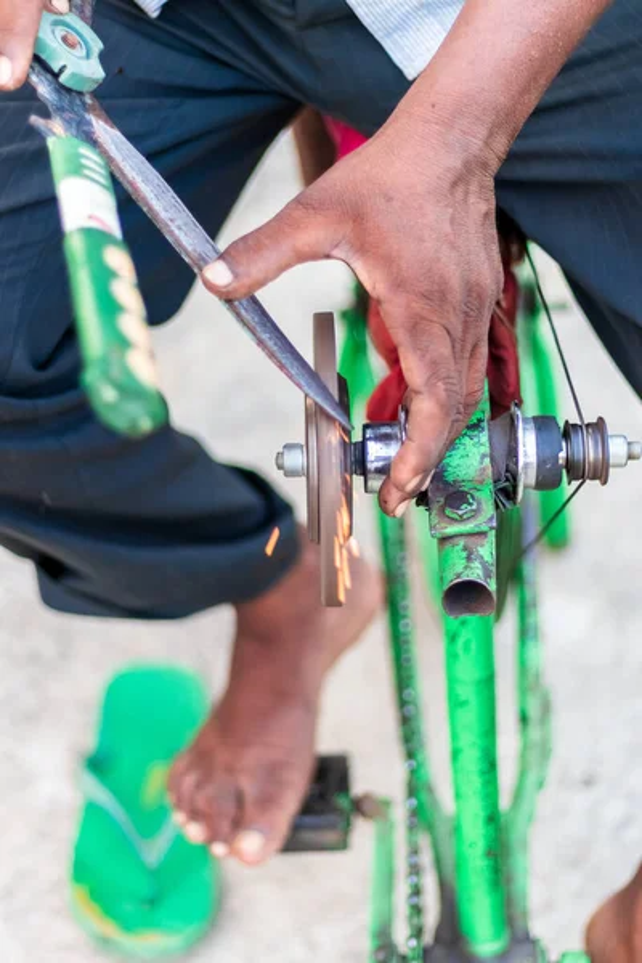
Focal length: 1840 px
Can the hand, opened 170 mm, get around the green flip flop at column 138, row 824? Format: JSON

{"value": true}

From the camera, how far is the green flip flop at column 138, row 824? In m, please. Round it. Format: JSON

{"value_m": 1.47}

